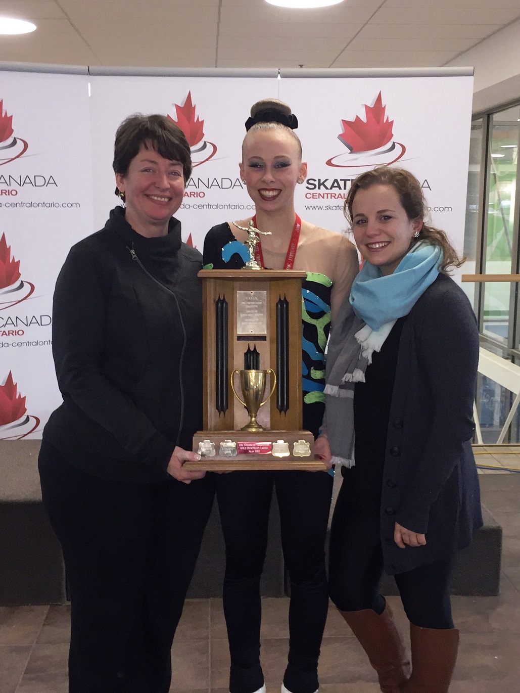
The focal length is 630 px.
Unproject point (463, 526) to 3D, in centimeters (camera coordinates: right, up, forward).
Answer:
(50, -44, 153)

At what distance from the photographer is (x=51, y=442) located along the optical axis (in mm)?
1536

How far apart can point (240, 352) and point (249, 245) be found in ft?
0.99

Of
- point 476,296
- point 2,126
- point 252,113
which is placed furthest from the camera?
point 476,296

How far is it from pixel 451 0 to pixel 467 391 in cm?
442

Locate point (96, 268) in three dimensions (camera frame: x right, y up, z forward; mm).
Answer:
(-378, 181, 1454)

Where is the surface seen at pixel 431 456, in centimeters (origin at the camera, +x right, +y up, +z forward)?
(39, -25, 145)

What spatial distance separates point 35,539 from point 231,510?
1.06 m

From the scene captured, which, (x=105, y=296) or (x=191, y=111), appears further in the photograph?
(x=191, y=111)

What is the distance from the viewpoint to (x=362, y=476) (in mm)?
1612

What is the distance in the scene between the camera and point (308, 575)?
176 cm

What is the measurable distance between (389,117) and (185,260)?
89.7 inches

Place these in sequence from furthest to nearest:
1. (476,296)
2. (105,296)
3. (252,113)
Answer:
(476,296) → (252,113) → (105,296)

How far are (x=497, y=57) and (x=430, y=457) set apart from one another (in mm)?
5637

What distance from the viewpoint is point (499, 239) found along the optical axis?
301 inches

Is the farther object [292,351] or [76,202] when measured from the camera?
[76,202]

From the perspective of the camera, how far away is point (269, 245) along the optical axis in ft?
5.83

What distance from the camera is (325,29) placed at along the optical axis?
5.49 meters

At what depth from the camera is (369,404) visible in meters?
1.58

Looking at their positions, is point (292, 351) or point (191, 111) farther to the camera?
point (191, 111)

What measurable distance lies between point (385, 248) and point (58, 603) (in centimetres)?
186

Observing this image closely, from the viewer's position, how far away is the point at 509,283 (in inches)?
307

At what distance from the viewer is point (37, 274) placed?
355 centimetres
